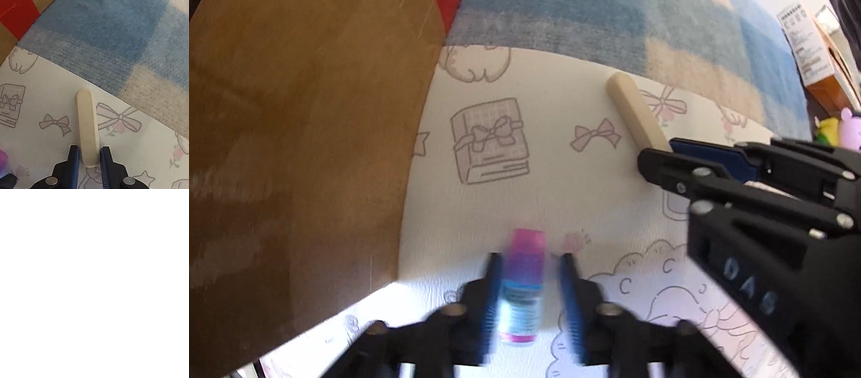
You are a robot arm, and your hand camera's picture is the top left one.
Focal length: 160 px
From the lens, the cream wooden bar @ (85, 126) is about 13 cm away.
The maximum extent of the cream wooden bar @ (85, 126) is roughly 7 cm.
